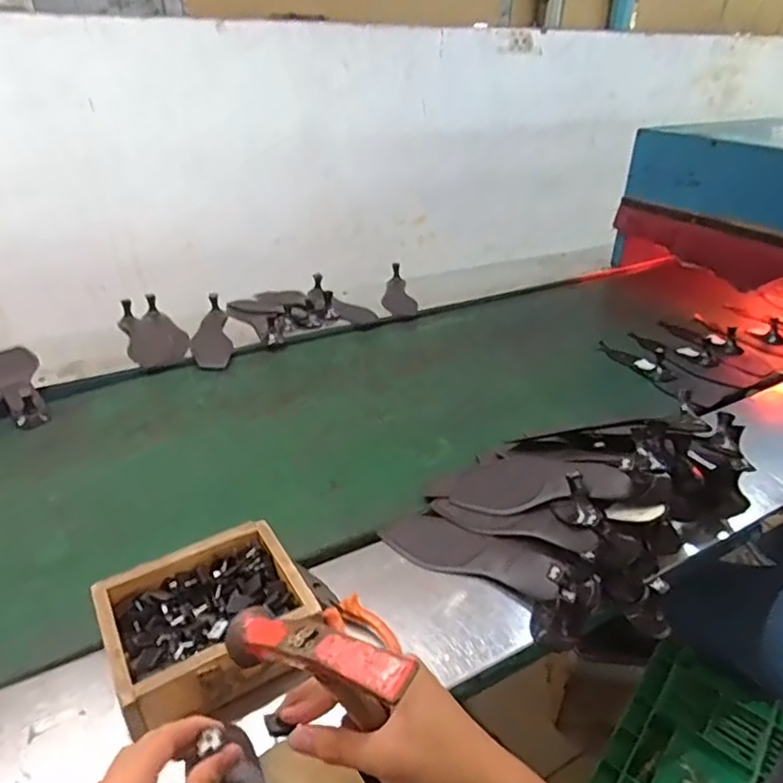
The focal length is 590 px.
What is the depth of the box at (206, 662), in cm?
57.7
